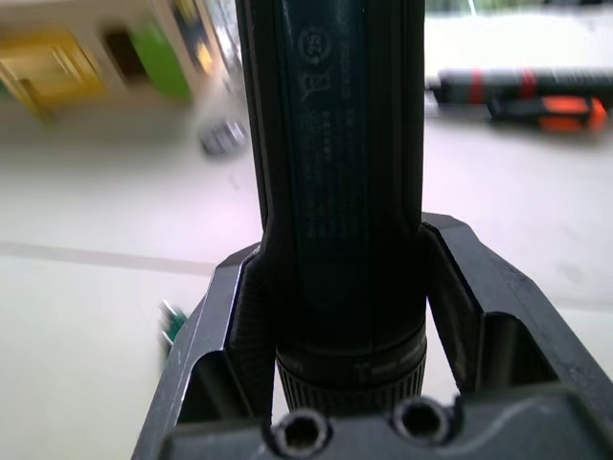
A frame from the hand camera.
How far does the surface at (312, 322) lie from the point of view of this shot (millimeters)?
77
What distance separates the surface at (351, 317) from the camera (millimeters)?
76
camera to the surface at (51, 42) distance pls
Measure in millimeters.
354
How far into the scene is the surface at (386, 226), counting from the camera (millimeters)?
71
